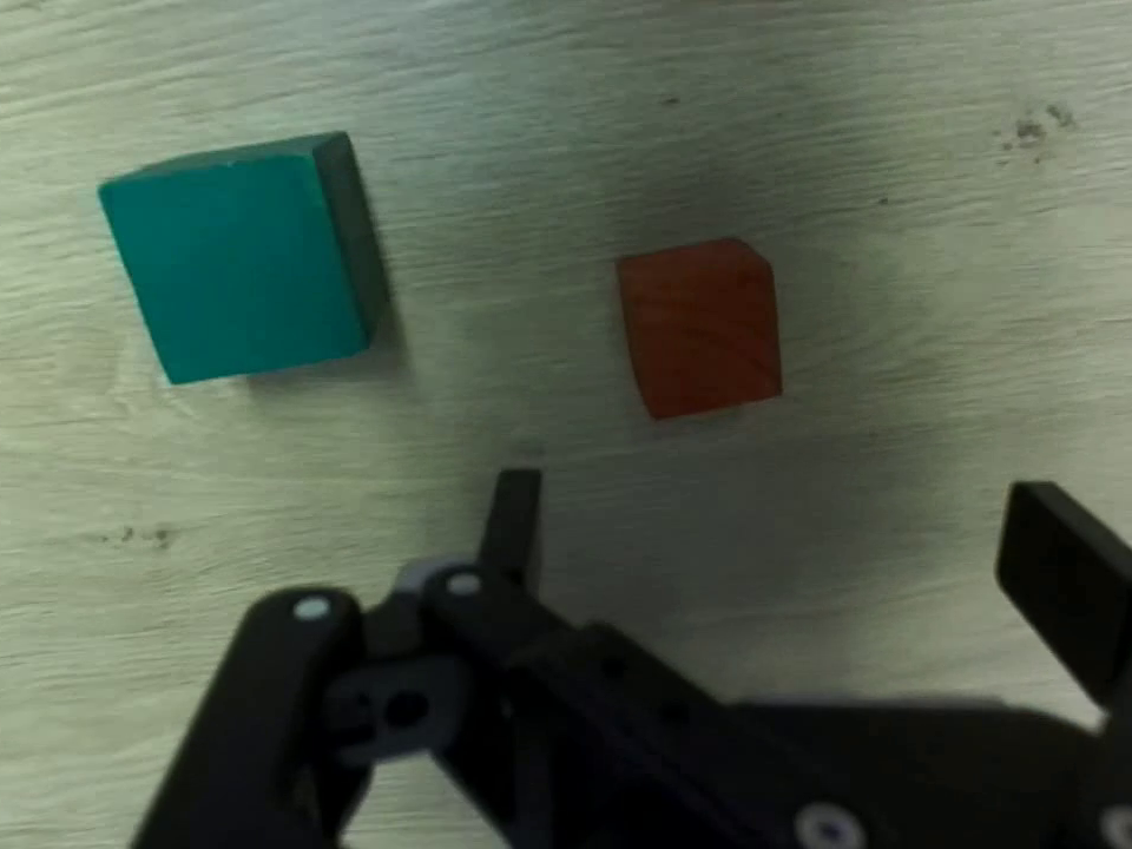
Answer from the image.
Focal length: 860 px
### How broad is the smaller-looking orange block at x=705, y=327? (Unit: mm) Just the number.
45

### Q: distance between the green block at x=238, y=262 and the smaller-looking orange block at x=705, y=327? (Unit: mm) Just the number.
126

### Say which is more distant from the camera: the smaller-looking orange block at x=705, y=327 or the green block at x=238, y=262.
smaller-looking orange block

